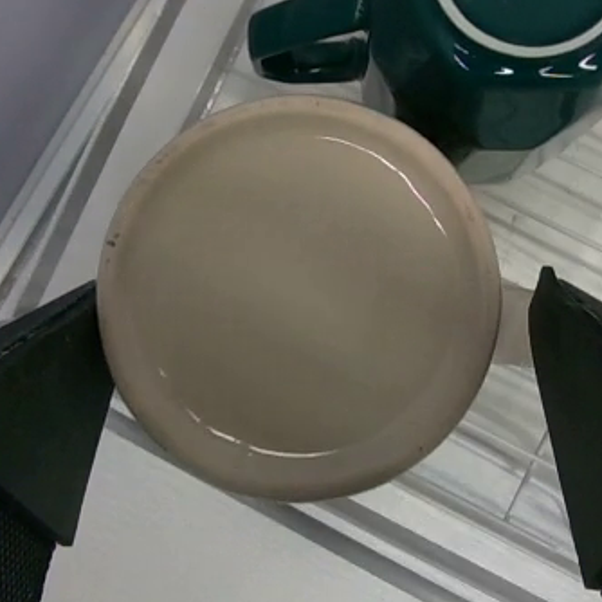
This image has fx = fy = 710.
to avoid bumping into the dark green mug, should the gripper go left or right?
Left.
In the photo, compared with the dark green mug, is the beige cup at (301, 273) down or up?
Down.
So in this shot, is the dark green mug right or left of the beige cup?
Right.
Does pushing the gripper 2 cm ahead make its fingertips overshoot the dark green mug?
No.
